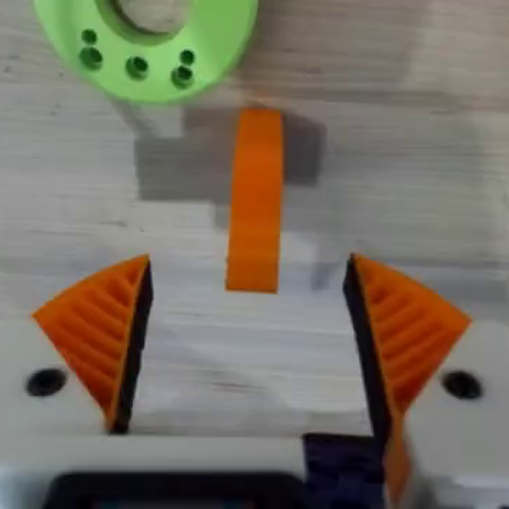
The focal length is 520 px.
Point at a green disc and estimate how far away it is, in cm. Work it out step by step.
Position in the image: (151, 68)
Edge pixels: (57, 51), (242, 51)
Size in the image = 242 − 57 = 185 px
Physical size ≈ 7.7 cm
Distance = focal length × physical size ÷ size in the image = 520 × 7.7 ÷ 185 = 21.6 cm
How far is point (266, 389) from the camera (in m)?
0.352
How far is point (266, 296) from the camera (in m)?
0.306
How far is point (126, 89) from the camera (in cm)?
22.1
